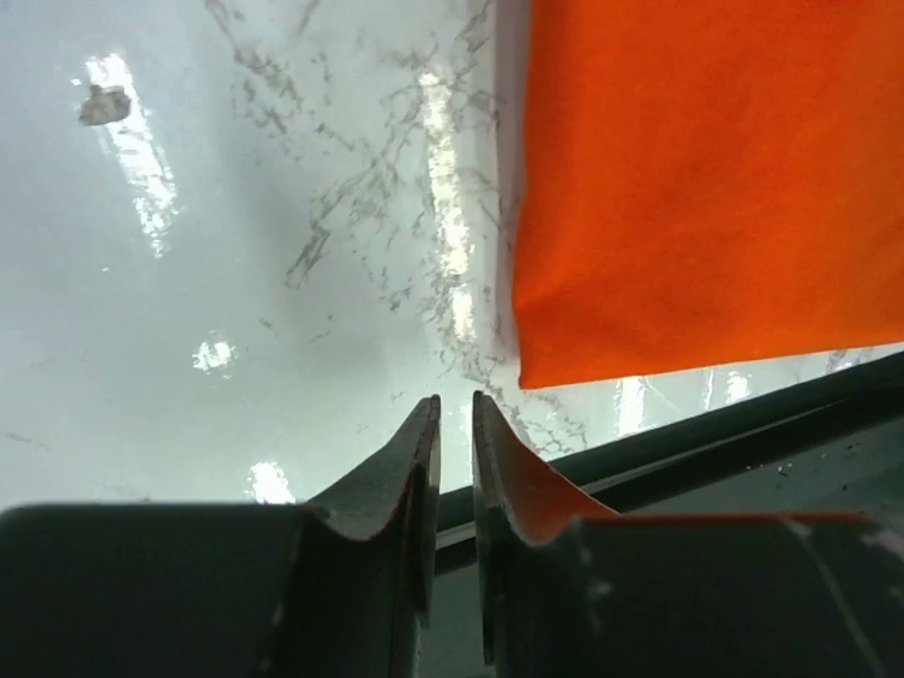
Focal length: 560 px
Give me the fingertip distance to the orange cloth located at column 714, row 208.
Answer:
9.5 cm
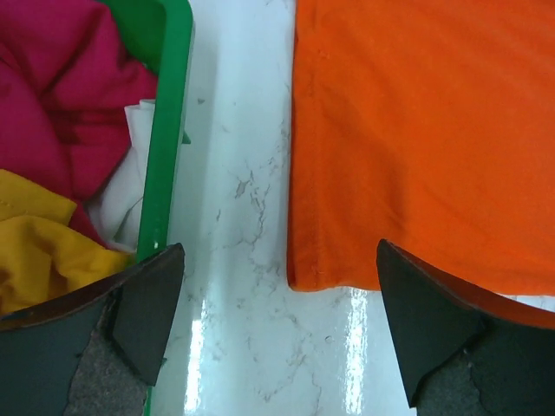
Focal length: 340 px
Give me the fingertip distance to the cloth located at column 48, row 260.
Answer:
9.9 cm
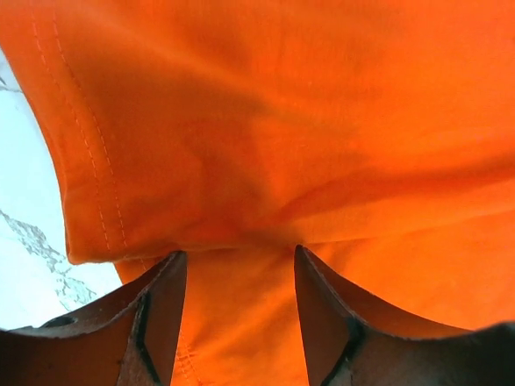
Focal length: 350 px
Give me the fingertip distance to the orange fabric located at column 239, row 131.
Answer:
5.2 cm
